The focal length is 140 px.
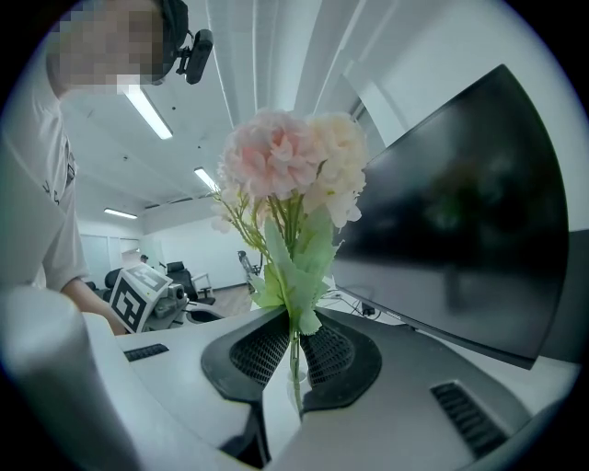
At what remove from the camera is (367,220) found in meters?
0.301

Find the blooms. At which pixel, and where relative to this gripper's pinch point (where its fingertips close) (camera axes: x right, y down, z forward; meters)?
[290,161], offset (0.003, -0.103, -0.020)

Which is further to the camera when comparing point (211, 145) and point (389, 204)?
point (211, 145)

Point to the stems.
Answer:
(292, 346)

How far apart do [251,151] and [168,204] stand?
17.803ft

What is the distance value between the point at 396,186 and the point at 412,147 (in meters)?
0.071

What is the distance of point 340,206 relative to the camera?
10.0cm

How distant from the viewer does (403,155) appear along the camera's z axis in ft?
0.564

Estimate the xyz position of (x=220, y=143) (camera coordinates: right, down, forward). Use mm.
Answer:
(-1478, -1809, 2242)

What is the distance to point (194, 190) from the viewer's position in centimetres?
365.2

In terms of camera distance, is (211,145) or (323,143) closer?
(323,143)

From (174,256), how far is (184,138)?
3.290 meters

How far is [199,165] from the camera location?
2.663m

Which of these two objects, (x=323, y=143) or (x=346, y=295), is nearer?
(x=323, y=143)

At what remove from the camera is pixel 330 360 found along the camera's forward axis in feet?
0.214

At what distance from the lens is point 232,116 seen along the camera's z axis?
746mm

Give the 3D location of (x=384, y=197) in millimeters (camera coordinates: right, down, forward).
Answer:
(170, -73, 237)

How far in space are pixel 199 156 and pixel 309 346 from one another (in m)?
3.601

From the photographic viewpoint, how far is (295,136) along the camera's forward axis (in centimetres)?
8.4
